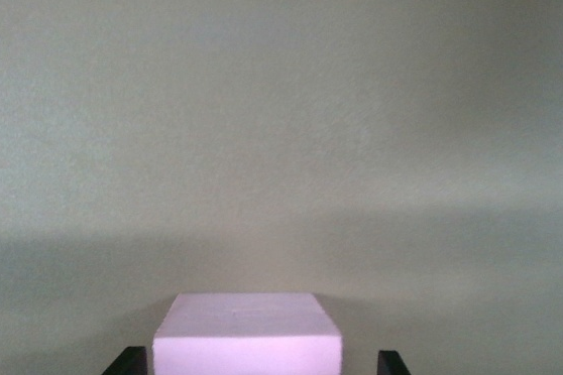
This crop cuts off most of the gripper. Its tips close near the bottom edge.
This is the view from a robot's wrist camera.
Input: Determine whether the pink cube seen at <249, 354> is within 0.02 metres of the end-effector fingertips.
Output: Nope
